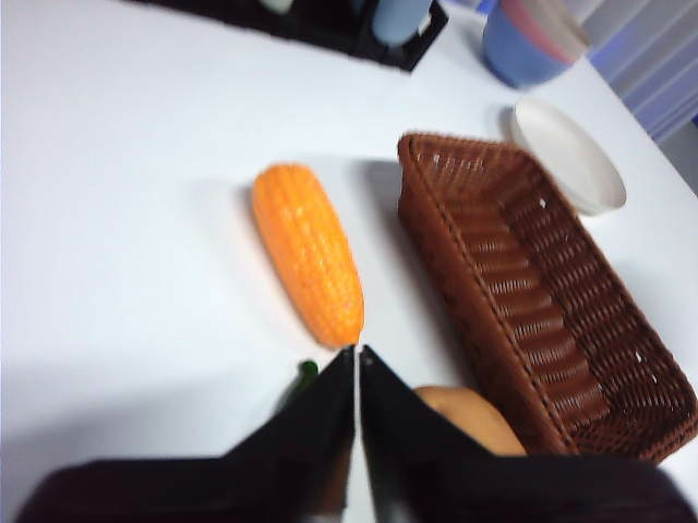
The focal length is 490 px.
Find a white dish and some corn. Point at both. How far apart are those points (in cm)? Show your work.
White dish: pixel (567, 153), depth ≈ 71.1 cm
Corn: pixel (308, 251), depth ≈ 31.5 cm
Gap in the image plane ≈ 36.4 cm
Depth gap = 71.1 - 31.5 = 39.6 cm
Straight-line distance = sqrt(gap in the image plane^2 + depth gap^2) = sqrt(36.4^2 + 39.6^2) = 53.8 cm
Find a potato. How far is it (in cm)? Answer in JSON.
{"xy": [469, 420], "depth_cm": 27.7}
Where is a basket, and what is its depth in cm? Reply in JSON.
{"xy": [545, 316], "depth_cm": 45.0}
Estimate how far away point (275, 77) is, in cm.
47.3
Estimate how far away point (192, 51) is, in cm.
43.2
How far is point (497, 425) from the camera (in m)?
0.286
